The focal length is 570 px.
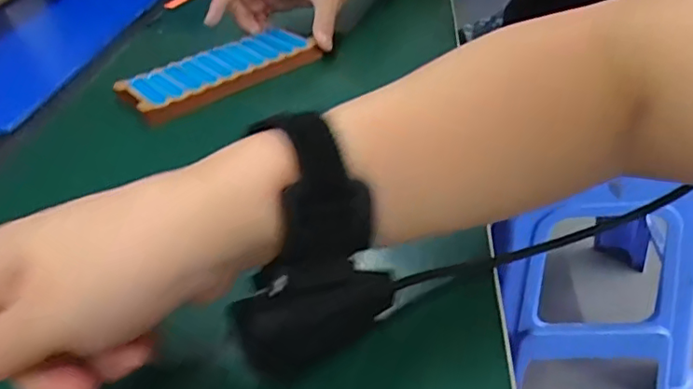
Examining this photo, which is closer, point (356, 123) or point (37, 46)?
point (356, 123)

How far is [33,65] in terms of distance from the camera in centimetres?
82.2

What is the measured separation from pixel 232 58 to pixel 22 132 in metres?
0.186

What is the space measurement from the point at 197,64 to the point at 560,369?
3.009 ft

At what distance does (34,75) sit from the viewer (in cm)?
81.9

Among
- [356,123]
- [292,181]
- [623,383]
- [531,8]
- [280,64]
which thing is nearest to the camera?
[292,181]

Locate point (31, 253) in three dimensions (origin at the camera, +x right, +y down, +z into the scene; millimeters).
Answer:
(-104, 19, 189)

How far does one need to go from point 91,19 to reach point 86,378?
30.36 inches

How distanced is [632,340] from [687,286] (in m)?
0.125

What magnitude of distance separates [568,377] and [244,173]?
107.1 cm

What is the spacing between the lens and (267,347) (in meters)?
0.227

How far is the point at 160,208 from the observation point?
0.643ft

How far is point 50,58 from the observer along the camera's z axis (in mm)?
830

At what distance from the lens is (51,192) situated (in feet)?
1.539

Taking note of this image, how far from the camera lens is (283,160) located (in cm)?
20.1

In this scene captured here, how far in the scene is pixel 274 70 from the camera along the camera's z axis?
20.20 inches

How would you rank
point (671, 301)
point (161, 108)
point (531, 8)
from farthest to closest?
1. point (671, 301)
2. point (531, 8)
3. point (161, 108)

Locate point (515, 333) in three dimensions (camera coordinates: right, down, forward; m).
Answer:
(0.286, 0.236, 0.969)

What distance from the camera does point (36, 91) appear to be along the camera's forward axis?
0.809m

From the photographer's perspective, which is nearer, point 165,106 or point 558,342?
point 165,106

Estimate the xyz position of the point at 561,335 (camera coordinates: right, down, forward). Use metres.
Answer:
(0.363, 0.237, 0.962)

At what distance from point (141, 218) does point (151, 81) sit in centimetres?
34.1

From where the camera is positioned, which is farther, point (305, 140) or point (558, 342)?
point (558, 342)
